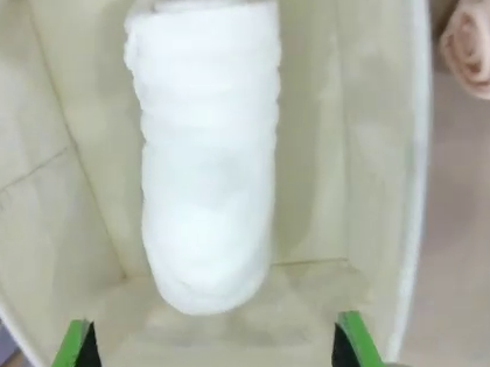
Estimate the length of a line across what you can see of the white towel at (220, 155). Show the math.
Actual size ≈ 7.5 cm
Endpoints: (142, 155), (274, 155)
Apparent size = 274 − 142 = 132 px
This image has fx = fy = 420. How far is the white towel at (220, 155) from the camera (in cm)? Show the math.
Depth = focal length × actual size / apparent size = 420 × 7.5 / 132 = 23.9 cm
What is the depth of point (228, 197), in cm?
23.5
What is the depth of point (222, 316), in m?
0.31
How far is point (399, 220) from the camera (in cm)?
16.4
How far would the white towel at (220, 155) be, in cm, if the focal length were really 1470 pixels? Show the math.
Depth = focal length × actual size / apparent size = 1470 × 7.5 / 132 = 83.5 cm
